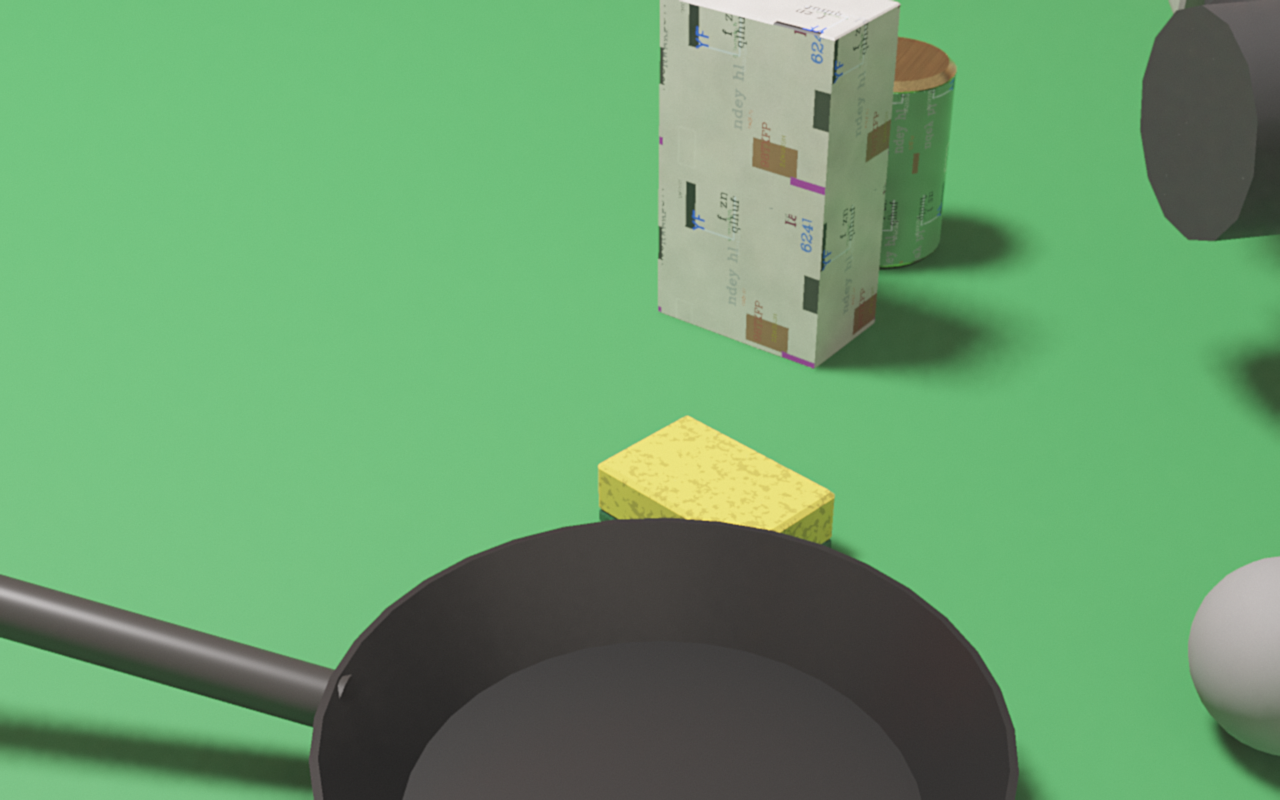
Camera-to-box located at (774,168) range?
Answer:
86.3 centimetres
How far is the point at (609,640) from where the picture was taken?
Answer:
71.7 centimetres
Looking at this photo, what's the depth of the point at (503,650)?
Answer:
70.1 centimetres
